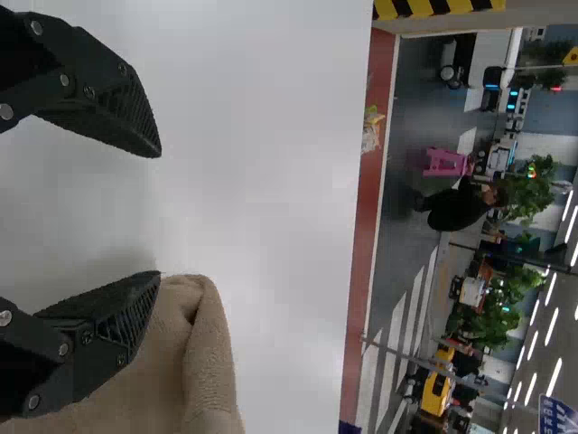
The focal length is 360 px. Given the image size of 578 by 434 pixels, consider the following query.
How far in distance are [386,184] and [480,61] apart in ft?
5.996

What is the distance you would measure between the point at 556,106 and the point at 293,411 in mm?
13286

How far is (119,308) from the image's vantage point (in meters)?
0.142

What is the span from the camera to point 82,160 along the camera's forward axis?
0.723 feet

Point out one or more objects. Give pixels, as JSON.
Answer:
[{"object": "towel", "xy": [203, 361]}]

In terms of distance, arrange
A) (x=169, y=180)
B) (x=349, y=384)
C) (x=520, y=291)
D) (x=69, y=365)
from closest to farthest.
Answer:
(x=69, y=365), (x=169, y=180), (x=349, y=384), (x=520, y=291)

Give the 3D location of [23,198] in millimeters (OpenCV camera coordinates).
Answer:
(-150, -9, 198)

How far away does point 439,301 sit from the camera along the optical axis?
7.727 m

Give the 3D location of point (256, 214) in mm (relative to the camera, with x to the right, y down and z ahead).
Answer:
(-34, 1, 379)

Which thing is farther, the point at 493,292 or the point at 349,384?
the point at 493,292

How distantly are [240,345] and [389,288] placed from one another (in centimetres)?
409.9

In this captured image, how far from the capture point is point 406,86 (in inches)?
126.71

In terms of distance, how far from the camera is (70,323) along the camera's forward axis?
0.121 metres

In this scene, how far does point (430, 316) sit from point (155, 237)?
7796 millimetres

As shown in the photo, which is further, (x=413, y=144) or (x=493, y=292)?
(x=493, y=292)

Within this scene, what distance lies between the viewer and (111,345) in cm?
13.6

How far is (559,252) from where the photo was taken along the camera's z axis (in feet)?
18.510

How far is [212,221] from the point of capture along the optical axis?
0.327m
